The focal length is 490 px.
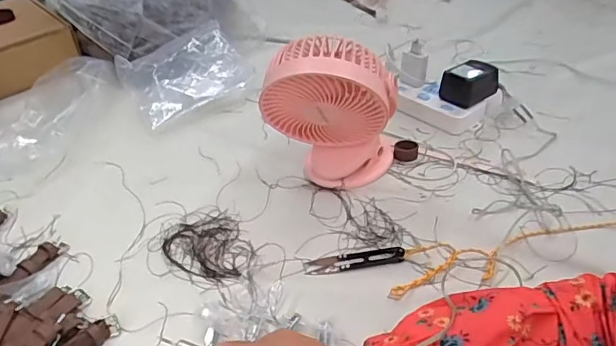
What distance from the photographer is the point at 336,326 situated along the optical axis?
448mm

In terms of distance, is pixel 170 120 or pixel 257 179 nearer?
pixel 257 179

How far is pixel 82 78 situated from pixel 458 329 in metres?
0.638

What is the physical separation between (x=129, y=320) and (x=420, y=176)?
36.2 centimetres

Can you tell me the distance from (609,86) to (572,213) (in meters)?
0.316

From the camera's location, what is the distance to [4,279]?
50.2 cm

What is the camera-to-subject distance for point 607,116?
0.669m

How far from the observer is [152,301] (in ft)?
1.624

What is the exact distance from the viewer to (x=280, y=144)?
66.5 cm

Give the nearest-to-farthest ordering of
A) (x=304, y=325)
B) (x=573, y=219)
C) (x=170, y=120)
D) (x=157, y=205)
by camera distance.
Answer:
(x=304, y=325) < (x=573, y=219) < (x=157, y=205) < (x=170, y=120)

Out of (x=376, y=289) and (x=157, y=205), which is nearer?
(x=376, y=289)

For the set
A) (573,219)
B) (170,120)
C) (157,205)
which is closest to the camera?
(573,219)

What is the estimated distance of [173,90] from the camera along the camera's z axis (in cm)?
72.9

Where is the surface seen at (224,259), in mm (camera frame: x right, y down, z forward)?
(-90, 93, 533)

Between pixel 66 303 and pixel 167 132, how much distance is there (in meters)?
0.286

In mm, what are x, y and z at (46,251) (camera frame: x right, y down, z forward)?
(-286, 86, 539)

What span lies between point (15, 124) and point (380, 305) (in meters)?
0.595

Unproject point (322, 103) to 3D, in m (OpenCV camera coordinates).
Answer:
(0.015, -0.073, 0.514)

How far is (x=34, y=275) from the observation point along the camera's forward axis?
1.677 feet

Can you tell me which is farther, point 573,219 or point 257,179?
point 257,179

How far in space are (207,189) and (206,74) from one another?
0.734 ft

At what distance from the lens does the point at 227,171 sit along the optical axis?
0.640 metres

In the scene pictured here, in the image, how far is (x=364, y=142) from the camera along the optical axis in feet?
1.917
